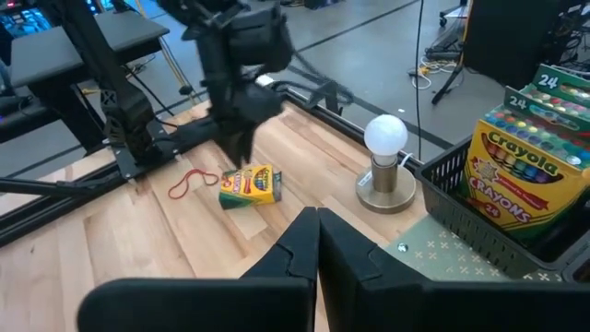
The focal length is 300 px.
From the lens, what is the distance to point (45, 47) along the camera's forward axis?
39.85 inches

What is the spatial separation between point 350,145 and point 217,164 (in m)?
0.285

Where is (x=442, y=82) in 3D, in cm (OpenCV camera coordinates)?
(113.9, -64.8, 225.3)

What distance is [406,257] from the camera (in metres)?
0.259

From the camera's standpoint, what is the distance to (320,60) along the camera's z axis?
9.579ft

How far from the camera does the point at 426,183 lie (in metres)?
0.248

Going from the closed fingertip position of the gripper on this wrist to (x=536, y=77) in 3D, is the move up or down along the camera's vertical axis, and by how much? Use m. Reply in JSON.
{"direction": "up", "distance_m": 0.091}

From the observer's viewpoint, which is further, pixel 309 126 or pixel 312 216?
pixel 309 126

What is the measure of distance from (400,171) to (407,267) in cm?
46.9

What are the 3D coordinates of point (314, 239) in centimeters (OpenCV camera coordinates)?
(0.6, 1.9, 7.7)

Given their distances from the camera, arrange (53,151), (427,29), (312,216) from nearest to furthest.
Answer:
(312,216), (53,151), (427,29)

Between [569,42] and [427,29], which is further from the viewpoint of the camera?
[427,29]

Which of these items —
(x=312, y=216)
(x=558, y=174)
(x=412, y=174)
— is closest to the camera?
(x=312, y=216)

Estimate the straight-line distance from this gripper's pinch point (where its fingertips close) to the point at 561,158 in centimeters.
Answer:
18.2

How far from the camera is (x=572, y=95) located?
0.217 m

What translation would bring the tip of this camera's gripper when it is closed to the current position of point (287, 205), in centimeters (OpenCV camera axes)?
(-2.0, 4.7, 41.6)

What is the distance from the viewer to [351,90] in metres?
2.401

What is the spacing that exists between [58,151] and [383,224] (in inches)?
111.24

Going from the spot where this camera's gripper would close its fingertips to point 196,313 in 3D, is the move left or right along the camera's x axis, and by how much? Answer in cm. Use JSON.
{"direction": "left", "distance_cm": 2.2}

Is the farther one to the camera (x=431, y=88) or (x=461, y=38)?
(x=461, y=38)

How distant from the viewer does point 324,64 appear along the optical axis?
284.1cm

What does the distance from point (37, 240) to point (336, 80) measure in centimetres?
236.4

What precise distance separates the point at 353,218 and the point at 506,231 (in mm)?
246

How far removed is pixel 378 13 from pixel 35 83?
369.4 centimetres

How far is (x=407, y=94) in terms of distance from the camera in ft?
7.312

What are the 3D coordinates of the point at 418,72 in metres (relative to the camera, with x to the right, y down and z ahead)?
(1.034, -0.778, 2.420)

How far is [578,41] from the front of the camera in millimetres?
1917
